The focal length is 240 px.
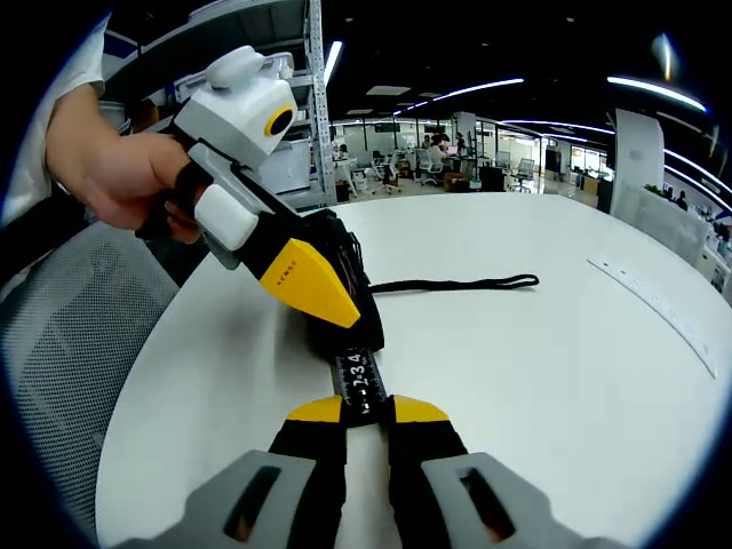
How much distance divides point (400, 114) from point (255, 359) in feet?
21.59

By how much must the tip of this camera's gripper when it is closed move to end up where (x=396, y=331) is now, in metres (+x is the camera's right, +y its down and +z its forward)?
(0.015, -0.026, 0.053)

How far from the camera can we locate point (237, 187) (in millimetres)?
104

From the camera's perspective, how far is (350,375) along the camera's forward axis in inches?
4.91

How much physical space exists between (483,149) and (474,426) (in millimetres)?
6148

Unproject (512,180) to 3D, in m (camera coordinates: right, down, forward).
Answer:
(3.104, -2.259, 4.250)

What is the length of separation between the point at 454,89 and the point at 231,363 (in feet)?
19.36

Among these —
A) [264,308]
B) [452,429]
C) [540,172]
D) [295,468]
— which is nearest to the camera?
[295,468]

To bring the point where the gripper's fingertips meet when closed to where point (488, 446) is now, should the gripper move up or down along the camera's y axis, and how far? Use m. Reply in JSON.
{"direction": "down", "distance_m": 0.022}

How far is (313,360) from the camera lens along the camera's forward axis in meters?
0.16

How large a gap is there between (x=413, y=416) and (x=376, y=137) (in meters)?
6.32

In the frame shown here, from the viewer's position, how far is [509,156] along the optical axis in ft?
14.34

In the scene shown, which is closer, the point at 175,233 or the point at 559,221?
the point at 175,233

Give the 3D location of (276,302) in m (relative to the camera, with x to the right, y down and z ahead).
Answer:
(-0.092, 0.018, 0.224)

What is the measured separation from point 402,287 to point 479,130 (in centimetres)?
657.7

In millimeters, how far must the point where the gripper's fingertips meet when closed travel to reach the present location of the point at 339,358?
31

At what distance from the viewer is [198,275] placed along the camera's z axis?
30.4cm

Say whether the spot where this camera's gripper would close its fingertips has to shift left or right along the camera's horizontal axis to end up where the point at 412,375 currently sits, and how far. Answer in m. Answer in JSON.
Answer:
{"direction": "right", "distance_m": 0.022}

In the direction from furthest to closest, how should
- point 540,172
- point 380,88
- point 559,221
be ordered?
point 540,172
point 380,88
point 559,221

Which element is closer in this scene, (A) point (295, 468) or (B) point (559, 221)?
(A) point (295, 468)

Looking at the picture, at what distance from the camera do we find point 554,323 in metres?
0.16

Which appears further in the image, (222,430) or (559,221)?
(559,221)

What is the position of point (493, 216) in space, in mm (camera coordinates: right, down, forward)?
(245, -134, 424)

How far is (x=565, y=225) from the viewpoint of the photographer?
1.252 feet

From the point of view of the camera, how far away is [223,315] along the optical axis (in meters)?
0.21

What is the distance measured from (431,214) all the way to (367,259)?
222 millimetres

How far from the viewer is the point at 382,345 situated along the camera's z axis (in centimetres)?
14.8
